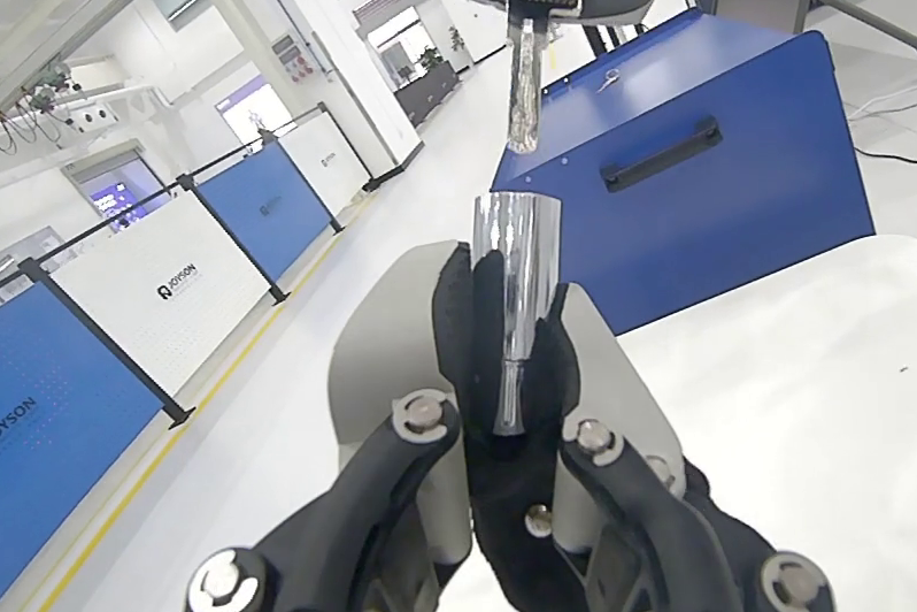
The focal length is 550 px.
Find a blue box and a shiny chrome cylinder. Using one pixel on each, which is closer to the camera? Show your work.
Blue box: pixel (698, 161), depth: about 63.5 cm
Shiny chrome cylinder: pixel (514, 224), depth: about 12.1 cm
Compare the depths: 12.1 < 63.5
Answer: shiny chrome cylinder
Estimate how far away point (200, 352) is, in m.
3.574
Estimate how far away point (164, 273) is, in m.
3.531
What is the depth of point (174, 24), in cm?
567.6
